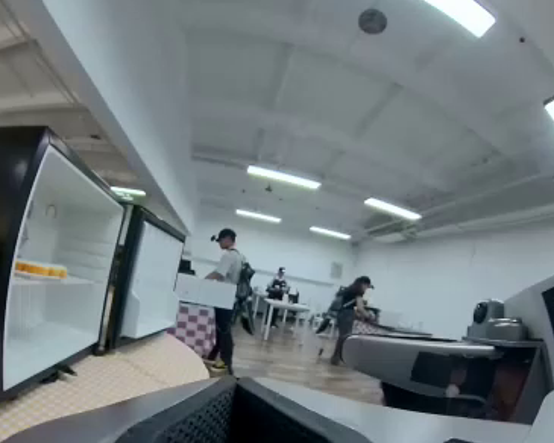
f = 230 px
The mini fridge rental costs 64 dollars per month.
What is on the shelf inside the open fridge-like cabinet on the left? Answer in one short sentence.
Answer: Something yellow-orange is on the shelf.
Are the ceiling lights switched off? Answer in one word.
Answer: No
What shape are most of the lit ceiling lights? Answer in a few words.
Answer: Long and rectangular
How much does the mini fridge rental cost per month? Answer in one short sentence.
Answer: The mini fridge rental costs 64 dollars per month.
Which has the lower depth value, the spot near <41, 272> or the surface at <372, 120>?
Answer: spot near <41, 272>
